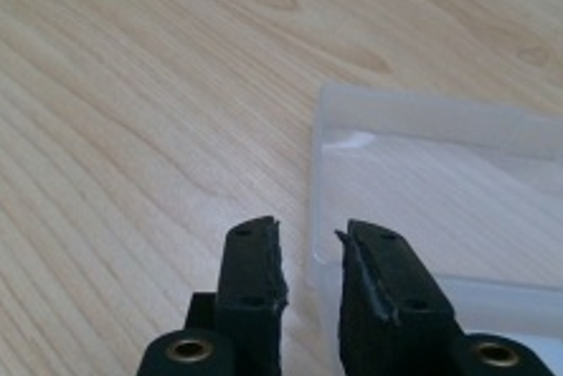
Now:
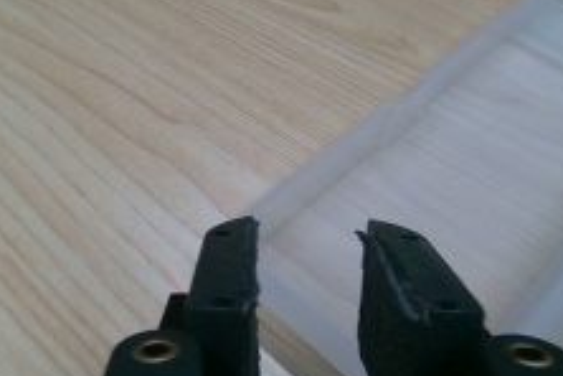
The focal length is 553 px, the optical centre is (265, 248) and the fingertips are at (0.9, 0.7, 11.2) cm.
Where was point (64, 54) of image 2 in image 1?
[98, 104]
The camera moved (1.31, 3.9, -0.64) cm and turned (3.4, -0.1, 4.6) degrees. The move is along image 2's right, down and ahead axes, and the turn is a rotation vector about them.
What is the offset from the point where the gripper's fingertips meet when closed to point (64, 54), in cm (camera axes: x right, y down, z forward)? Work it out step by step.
In image 1: (98, 104)
Lens distortion: small
Corrected for the turn = (98, 104) rotated by (-3.4, 0.1, -4.6) degrees = (92, 152)
Disparity in y = 152 - 54 = 98 px
Pixels from centre = 152 - 248 = -96 px
Depth = (focal length * move down - pixels from centre * move ahead) / disparity = (553 * 3.9 - (-96) * (-0.64)) / 98 = (2156.7 - 61.44) / 98 = 2095.26 / 98 = 21.4 cm
Right of the camera = (x - centre x) * depth / focal length = (64 - 265) * 21.4 / 553 = -7.8 cm
Down from the camera = (y - centre y) * depth / focal length = (54 - 248) * 21.4 / 553 = -7.5 cm
Offset = (right, down, depth) - fingertips = (-7.8, -7.5, 21.4) - (0.9, 0.7, 11.2) = (-8.7, -8.2, 10.2) cm
Between the fingers? no
